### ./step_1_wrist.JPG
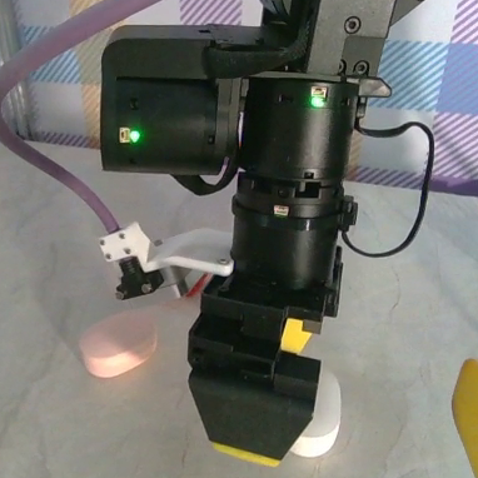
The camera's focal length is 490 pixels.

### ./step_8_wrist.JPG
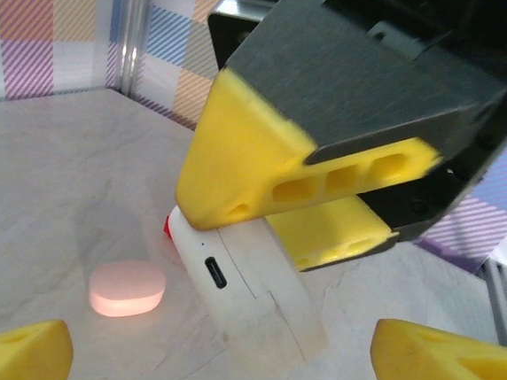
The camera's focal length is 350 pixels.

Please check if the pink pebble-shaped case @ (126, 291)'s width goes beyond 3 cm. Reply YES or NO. YES
